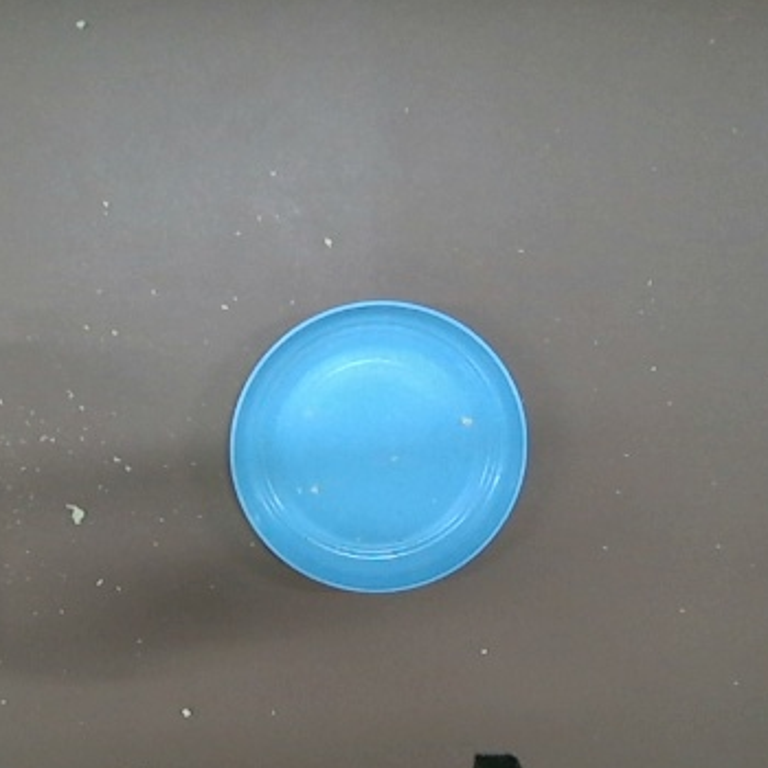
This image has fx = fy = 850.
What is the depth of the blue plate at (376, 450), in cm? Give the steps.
Real size ≈ 19.7 cm
Edges: (231, 446), (525, 446)
Size in the image = 525 - 231 = 294 px
Distance = focal length · real size / size in the image = 850 · 19.7 / 294 = 57.0 cm
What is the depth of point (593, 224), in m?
0.569
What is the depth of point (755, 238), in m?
0.572
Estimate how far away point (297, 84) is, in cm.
54.9
